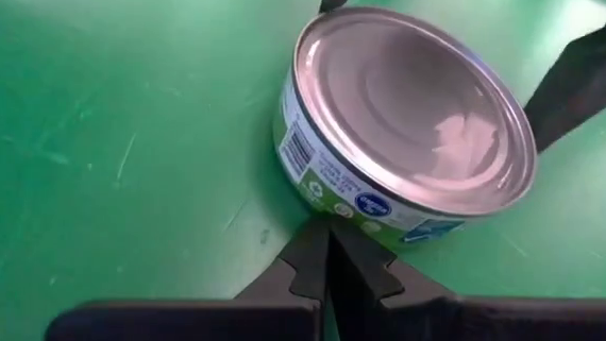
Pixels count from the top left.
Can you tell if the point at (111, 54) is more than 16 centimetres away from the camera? No.
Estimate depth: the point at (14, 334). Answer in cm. Roughly 7.1 centimetres.
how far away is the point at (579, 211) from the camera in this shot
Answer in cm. Roughly 14.5 centimetres.
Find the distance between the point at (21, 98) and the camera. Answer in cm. Roughly 9.7 centimetres.
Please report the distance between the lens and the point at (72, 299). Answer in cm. Roughly 7.7 centimetres.
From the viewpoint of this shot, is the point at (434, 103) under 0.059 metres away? No.
